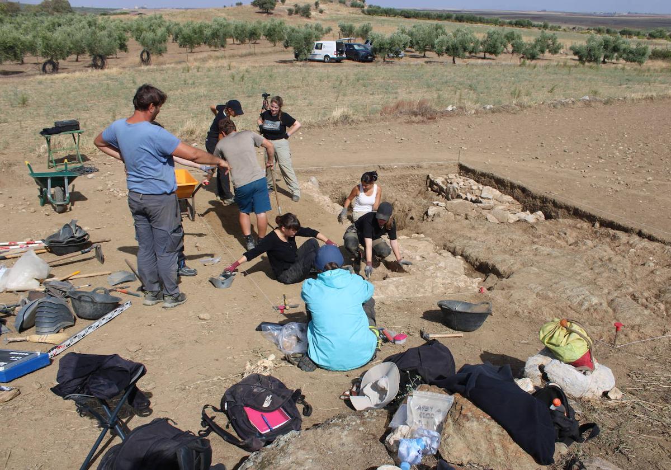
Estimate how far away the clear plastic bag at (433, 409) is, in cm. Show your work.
Endpoints: (406, 401), (453, 401)
True size: about 32.9 cm
Size in pixels = 453 - 406 = 47 px
Focal length: about 520 px
Distance from the camera = focal length * true size / size in pixels = 520 * 32.9 / 47 = 364.0 cm
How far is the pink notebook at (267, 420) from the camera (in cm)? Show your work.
Endpoints: (247, 417), (290, 419)
True size: about 31.1 cm
Size in pixels = sqrt((290 - 247)^2 + (419 - 417)^2) = 43 px
Distance from the camera = focal length * true size / size in pixels = 520 * 31.1 / 43 = 376.1 cm
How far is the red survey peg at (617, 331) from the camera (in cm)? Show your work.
Endpoints: (617, 321), (615, 346)
True size: about 24.7 cm
Size in pixels = sqrt((617 - 615)^2 + (346 - 321)^2) = 25 px
Distance from the camera = focal length * true size / size in pixels = 520 * 24.7 / 25 = 513.8 cm
